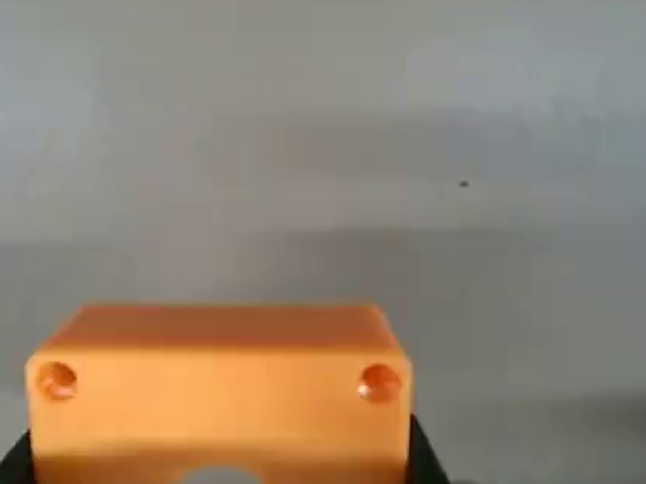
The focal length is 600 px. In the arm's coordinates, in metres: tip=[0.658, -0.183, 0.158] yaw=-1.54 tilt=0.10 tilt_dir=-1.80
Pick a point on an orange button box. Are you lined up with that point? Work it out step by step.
Orange button box: pixel (222, 434)
Where the gripper would land: (224, 285)
Gap right in the picture ≈ -0.002 m
Gap up in the picture ≈ 0.017 m (measured in the arm's xy plane; from this camera angle, the point appears below the landing spot)
Picture right, in the arm's axes = (cos(yaw), sin(yaw)) = (cos(-1.54), sin(-1.54)) = (0.031, -1.000)
Picture up, in the arm's axes = (-sin(yaw), cos(yaw)) = (1.000, 0.031)
Move = gap right × picture right + gap up × picture up = -0.002 × (0.031, -1.000) + 0.017 × (1.000, 0.031) = (0.017, 0.003) m
Goal = tip + move = (0.658, -0.183) + (0.017, 0.003) = (0.675, -0.180) m
Distance to move = √(0.017² + 0.003²) = 0.017 m
Lined up (within 0.02 m)? 0.017 < 0.02, so yes
